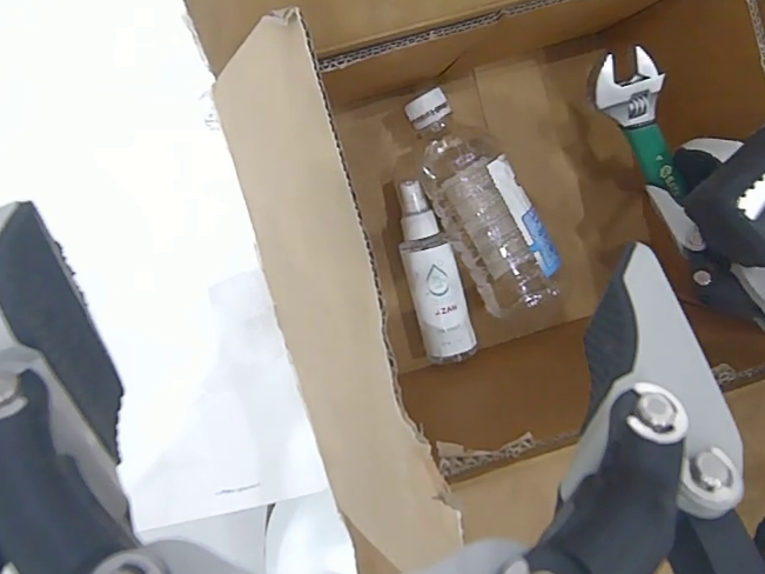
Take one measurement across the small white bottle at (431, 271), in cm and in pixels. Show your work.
Real span ≈ 13.9 cm
Edges: (408, 180), (455, 361)
Apparent span = √((455 - 408)² + (361 - 180)²) = 187 px
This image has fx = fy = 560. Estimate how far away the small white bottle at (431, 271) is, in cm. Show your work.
Depth = focal length · real span / apparent span = 560 · 13.9 / 187 = 41.6 cm
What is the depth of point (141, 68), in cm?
43.2
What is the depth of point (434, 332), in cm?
42.0
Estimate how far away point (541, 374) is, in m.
0.382
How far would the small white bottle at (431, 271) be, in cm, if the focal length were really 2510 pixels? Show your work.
Depth = focal length · real span / apparent span = 2510 · 13.9 / 187 = 186.6 cm
